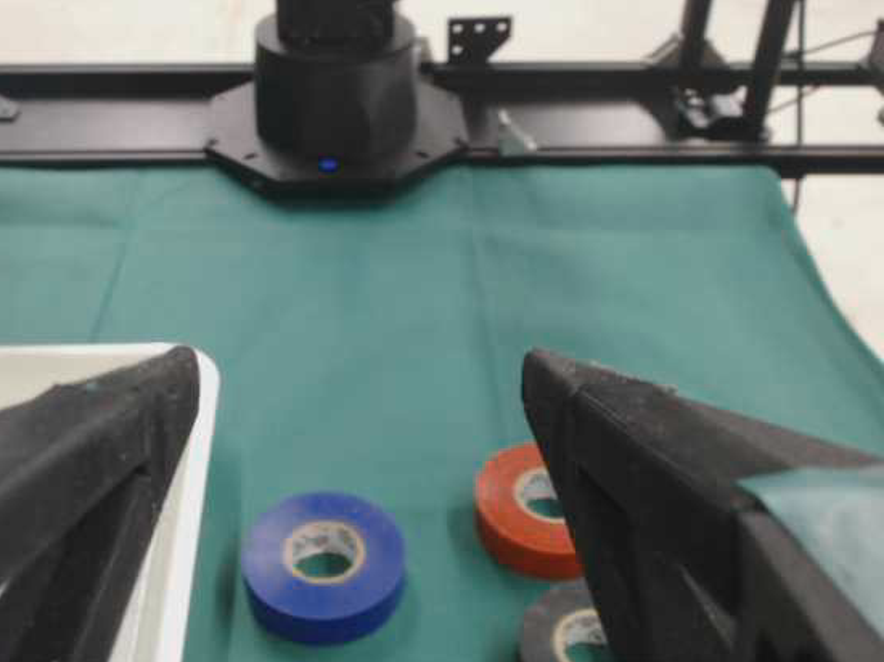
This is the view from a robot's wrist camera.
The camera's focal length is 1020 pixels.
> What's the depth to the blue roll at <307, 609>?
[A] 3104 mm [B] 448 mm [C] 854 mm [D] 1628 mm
[B] 448 mm
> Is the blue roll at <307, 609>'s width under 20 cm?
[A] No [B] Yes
[B] Yes
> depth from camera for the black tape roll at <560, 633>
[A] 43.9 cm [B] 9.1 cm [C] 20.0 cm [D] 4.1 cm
[A] 43.9 cm
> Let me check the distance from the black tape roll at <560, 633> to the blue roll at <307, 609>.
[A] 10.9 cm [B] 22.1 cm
[A] 10.9 cm
